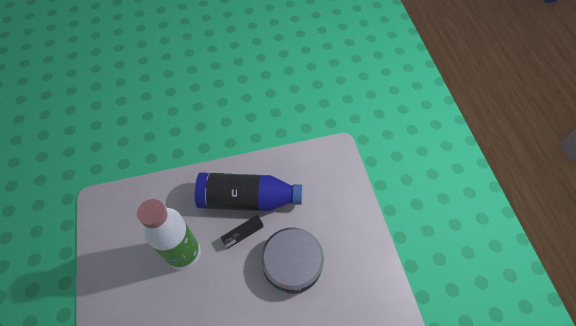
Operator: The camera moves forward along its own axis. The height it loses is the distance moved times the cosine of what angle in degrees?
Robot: 29 deg.
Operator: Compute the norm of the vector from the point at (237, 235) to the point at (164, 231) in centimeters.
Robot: 13.6cm.
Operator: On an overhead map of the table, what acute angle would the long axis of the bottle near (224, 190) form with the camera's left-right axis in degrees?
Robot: 3 deg.
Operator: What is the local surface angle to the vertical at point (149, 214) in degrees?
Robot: 90 deg.
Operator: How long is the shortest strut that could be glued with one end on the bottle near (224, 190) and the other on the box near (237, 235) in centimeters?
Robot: 0.6cm.
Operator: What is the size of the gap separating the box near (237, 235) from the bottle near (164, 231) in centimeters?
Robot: 3.3cm.
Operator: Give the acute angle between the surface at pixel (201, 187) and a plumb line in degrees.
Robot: 74 deg.
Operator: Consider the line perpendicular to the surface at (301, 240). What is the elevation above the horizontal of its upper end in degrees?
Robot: 90 deg.
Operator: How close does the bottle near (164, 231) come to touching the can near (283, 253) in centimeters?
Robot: 9.0cm.
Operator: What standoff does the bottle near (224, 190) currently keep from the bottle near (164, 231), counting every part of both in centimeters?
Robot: 3.8cm.
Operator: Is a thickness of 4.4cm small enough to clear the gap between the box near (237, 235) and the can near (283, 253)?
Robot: No.
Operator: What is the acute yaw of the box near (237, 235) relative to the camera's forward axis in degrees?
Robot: 57 deg.
